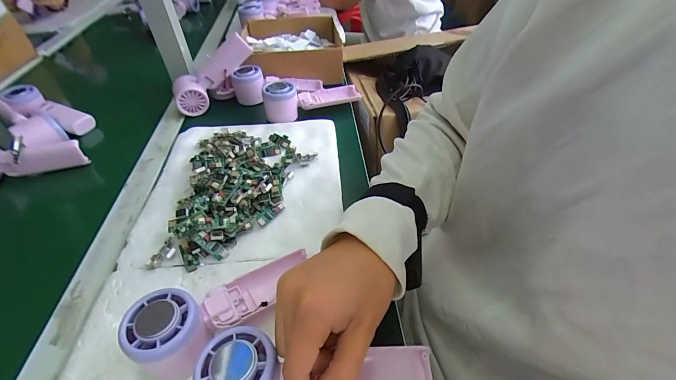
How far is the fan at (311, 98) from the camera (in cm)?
58.4
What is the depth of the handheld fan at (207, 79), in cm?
59.8
